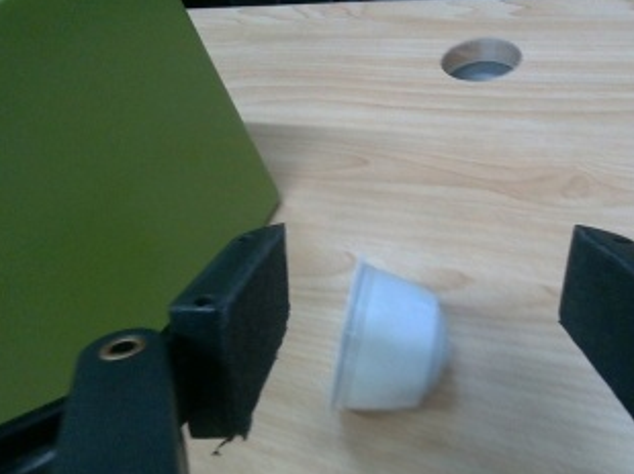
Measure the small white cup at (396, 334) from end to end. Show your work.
Physical span ≈ 4.0 cm
Opposite edges: (383, 409), (406, 281)
Apparent span = √((406 - 383)² + (409 - 281)²) = 130 px
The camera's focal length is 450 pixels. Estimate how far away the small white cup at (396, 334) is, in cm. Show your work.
Distance = focal length · physical span / apparent span = 450 · 4.0 / 130 = 13.8 cm
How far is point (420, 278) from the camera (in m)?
0.19
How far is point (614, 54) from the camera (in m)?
0.26
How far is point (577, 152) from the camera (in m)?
0.22
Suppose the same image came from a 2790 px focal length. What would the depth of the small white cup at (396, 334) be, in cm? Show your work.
Distance = focal length · physical span / apparent span = 2790 · 4.0 / 130 = 85.8 cm
